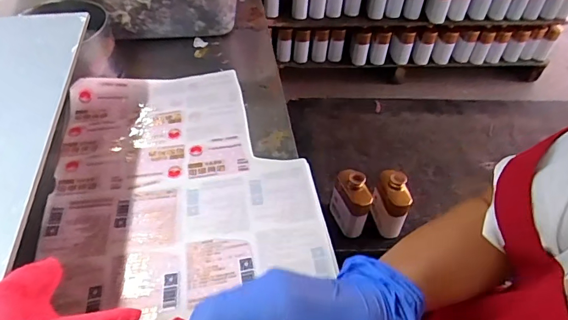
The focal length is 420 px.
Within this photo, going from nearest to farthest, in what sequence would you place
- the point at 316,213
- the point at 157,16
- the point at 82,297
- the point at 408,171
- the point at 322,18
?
the point at 82,297 → the point at 316,213 → the point at 157,16 → the point at 408,171 → the point at 322,18

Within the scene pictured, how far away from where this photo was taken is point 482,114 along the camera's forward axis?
1398mm

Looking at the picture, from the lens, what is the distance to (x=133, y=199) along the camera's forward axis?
487mm

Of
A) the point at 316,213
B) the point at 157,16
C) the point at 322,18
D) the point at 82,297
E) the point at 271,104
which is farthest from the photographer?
the point at 322,18

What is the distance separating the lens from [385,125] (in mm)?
1321

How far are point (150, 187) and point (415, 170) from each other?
883mm

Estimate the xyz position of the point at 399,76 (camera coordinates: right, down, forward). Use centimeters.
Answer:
(43.3, -31.4, 158.2)

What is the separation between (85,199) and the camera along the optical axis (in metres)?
0.488

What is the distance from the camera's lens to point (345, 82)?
1606 mm

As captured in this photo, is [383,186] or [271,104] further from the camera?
[383,186]

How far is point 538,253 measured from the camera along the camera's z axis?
12.44 inches

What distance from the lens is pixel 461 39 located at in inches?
61.17

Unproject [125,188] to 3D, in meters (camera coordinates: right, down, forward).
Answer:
(-0.186, 0.033, 0.496)

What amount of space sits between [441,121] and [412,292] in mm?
1188

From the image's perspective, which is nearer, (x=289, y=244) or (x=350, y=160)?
(x=289, y=244)

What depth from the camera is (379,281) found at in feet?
0.893

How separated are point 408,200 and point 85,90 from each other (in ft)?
2.314

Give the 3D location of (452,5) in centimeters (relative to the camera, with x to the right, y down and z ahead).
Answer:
(57.4, -52.6, 143.7)

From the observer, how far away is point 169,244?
449 millimetres

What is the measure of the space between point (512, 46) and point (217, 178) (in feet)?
5.004

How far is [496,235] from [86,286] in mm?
379

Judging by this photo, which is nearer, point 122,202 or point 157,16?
point 122,202

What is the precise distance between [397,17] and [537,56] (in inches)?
24.43
